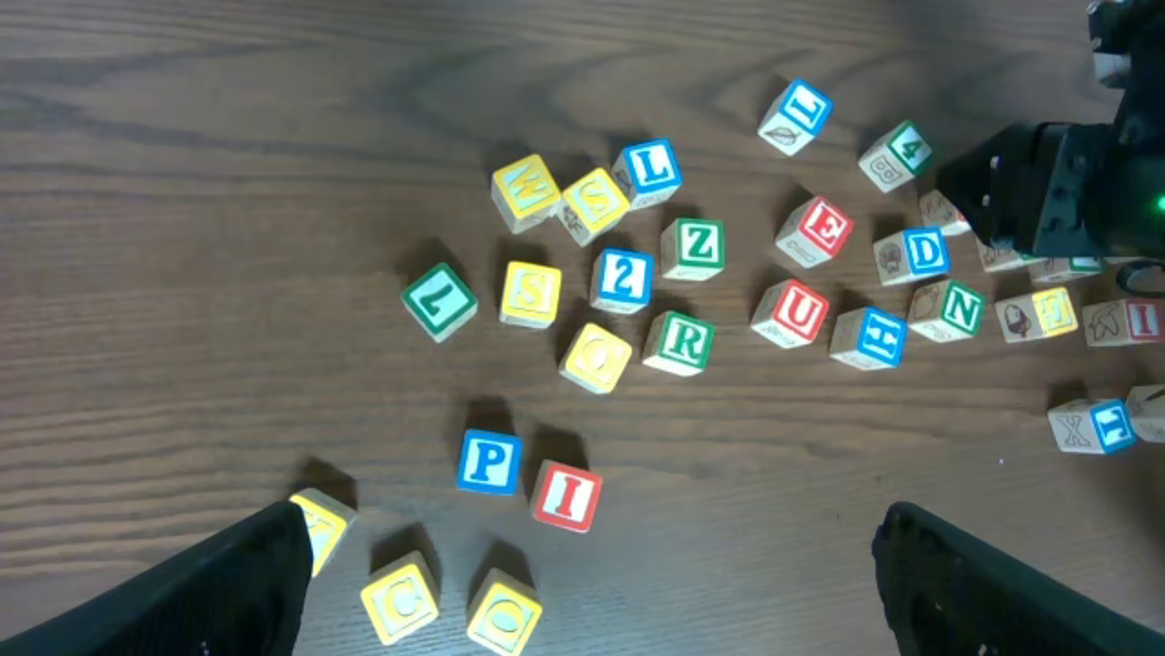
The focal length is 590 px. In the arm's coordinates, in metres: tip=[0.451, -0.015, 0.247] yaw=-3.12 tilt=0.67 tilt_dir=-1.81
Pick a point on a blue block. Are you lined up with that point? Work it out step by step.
Blue block: at (492, 449)
Spot straight below the gripper: (496, 471)
Error right in the picture ≈ -0.002 m
Error up in the picture ≈ 0.011 m
Picture right, in the arm's axes = (cos(yaw), sin(yaw)) = (cos(-3.12), sin(-3.12)) = (-1.000, -0.022)
Picture up, in the arm's axes = (-sin(yaw), cos(yaw)) = (0.022, -1.000)
Move = error right × picture right + error up × picture up = -0.002 × (-1.000, -0.022) + 0.011 × (0.022, -1.000) = (0.002, -0.011) m
Goal = tip + move = (0.451, -0.015) + (0.002, -0.011) = (0.453, -0.026) m
Distance to move = √(0.002² + (-0.011)²) = 0.011 m
Lined up (within 0.02 m)? 0.011 < 0.02, so yes
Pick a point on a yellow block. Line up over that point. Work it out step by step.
Yellow block: at (397, 598)
Spot straight below the gripper: (496, 471)
Error right in the picture ≈ -0.045 m
Error up in the picture ≈ -0.062 m
Picture right, in the arm's axes = (cos(yaw), sin(yaw)) = (cos(-3.12), sin(-3.12)) = (-1.000, -0.022)
Picture up, in the arm's axes = (-sin(yaw), cos(yaw)) = (0.022, -1.000)
Move = error right × picture right + error up × picture up = -0.045 × (-1.000, -0.022) + (-0.062) × (0.022, -1.000) = (0.044, 0.063) m
Goal = tip + move = (0.451, -0.015) + (0.044, 0.063) = (0.495, 0.048) m
Distance to move = √(0.044² + 0.063²) = 0.077 m
Lined up to begin with (within 0.02 m)? 0.077 ≥ 0.02, so no
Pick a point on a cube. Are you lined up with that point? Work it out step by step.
Cube: at (794, 119)
Spot straight below the gripper: (496, 471)
Error right in the picture ≈ 0.181 m
Error up in the picture ≈ 0.221 m
Picture right, in the arm's axes = (cos(yaw), sin(yaw)) = (cos(-3.12), sin(-3.12)) = (-1.000, -0.022)
Picture up, in the arm's axes = (-sin(yaw), cos(yaw)) = (0.022, -1.000)
Move = error right × picture right + error up × picture up = 0.181 × (-1.000, -0.022) + 0.221 × (0.022, -1.000) = (-0.176, -0.225) m
Goal = tip + move = (0.451, -0.015) + (-0.176, -0.225) = (0.275, -0.240) m
Distance to move = √((-0.176)² + (-0.225)²) = 0.286 m
Lined up (within 0.02 m)? 0.286 ≥ 0.02, so no
